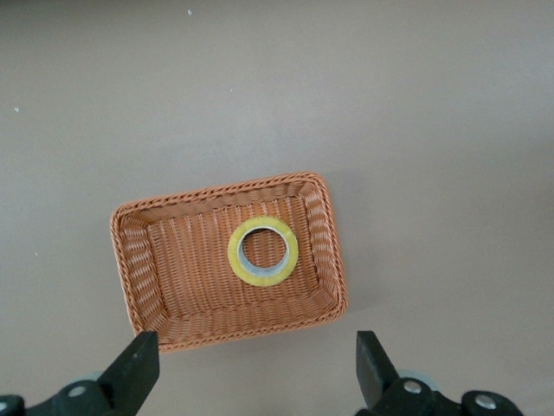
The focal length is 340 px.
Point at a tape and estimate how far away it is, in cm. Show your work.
Position in the image: (254, 275)
Edge pixels: (228, 251), (298, 251)
Size in the image = 298 - 228 = 70 px
True size ~ 11.0 cm
Depth = focal length * true size / size in the image = 340 * 11.0 / 70 = 53.4 cm
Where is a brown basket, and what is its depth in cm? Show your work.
Position in the image: (183, 290)
Edge pixels: (121, 282), (338, 242)
Size in the image = sqrt((338 - 121)**2 + (282 - 242)**2) = 221 px
True size ~ 34.0 cm
Depth = focal length * true size / size in the image = 340 * 34.0 / 221 = 52.3 cm
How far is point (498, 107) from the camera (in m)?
0.582
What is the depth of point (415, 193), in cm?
58.6
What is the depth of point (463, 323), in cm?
60.1
